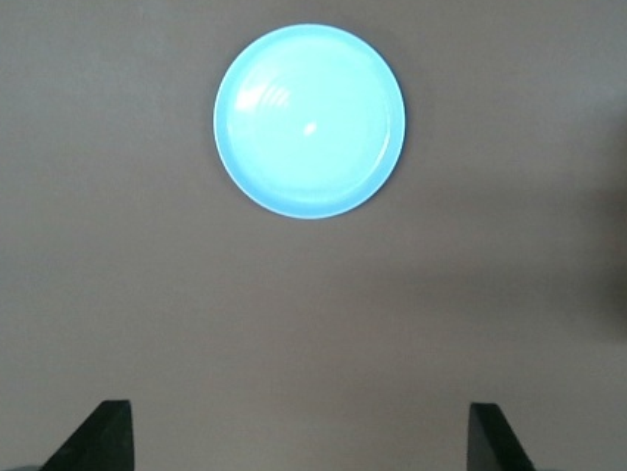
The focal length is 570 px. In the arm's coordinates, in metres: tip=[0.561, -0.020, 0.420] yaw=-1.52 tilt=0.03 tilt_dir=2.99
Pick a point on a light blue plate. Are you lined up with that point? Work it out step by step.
Light blue plate: pixel (309, 118)
Spot straight below the gripper: (328, 232)
Offset right in the picture ≈ -0.017 m
Offset up in the picture ≈ 0.115 m
Picture right, in the arm's axes = (cos(yaw), sin(yaw)) = (cos(-1.52), sin(-1.52)) = (0.051, -0.999)
Picture up, in the arm's axes = (-sin(yaw), cos(yaw)) = (0.999, 0.051)
Move = offset right × picture right + offset up × picture up = -0.017 × (0.051, -0.999) + 0.115 × (0.999, 0.051) = (0.114, 0.023) m
Target = tip + move = (0.561, -0.020) + (0.114, 0.023) = (0.675, 0.003) m
Distance to move = √(0.114² + 0.023²) = 0.116 m
Lined up (within 0.02 m)? 0.116 ≥ 0.02, so no
